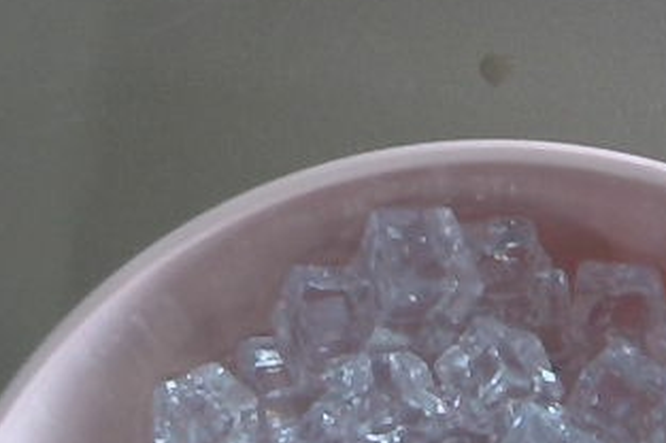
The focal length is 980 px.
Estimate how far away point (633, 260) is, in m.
0.211
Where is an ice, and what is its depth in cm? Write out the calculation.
Location: (203, 407)
Edge pixels: (154, 416), (256, 416)
Span in pixels = 256 - 154 = 102 px
Real span ≈ 2.3 cm
Depth = focal length * real span / span in pixels = 980 * 2.3 / 102 = 22.1 cm
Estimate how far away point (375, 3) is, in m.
0.264
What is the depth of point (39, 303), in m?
0.269
